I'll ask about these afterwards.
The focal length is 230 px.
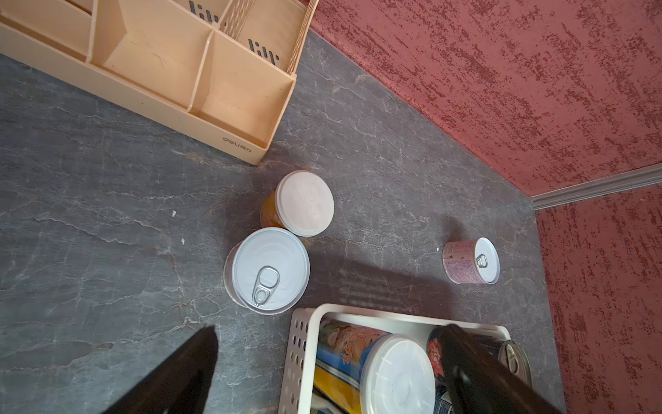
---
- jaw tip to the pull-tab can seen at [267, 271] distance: 5 inches
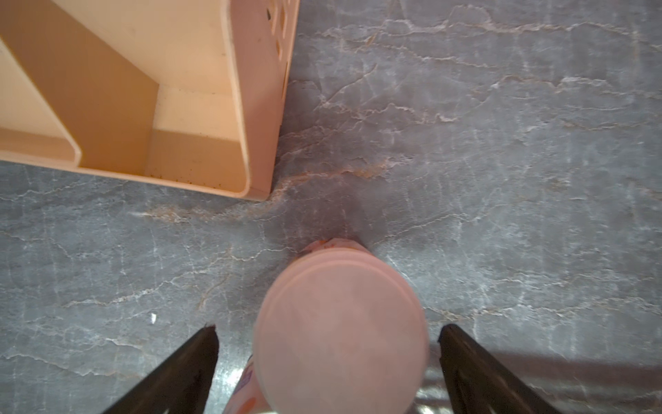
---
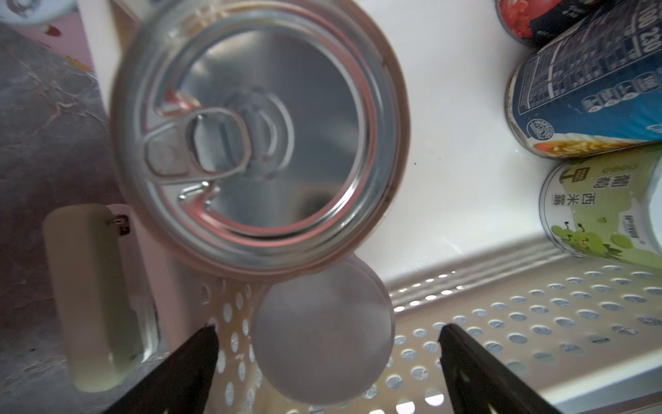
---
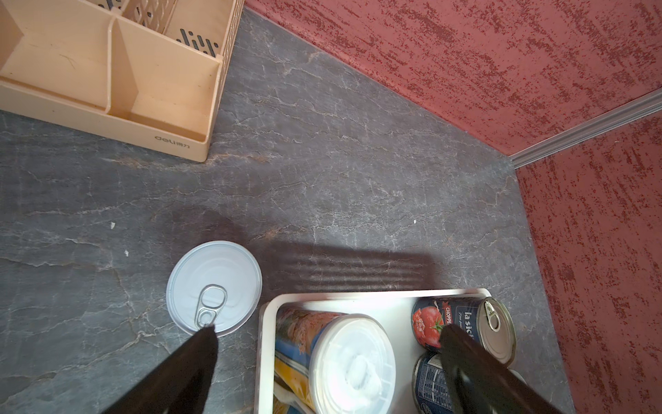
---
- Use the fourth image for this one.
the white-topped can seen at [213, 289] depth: 8 inches
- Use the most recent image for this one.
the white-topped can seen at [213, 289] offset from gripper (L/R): 4 inches left
